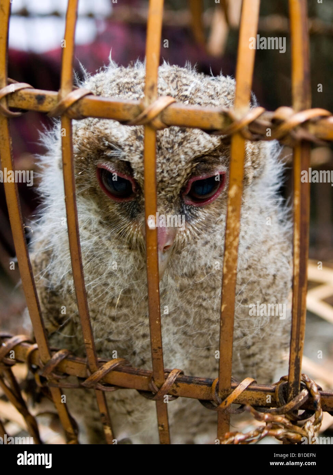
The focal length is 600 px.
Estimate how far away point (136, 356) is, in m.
0.261
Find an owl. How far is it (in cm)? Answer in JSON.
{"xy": [178, 251], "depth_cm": 24.1}
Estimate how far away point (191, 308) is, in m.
0.252
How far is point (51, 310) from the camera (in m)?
0.278
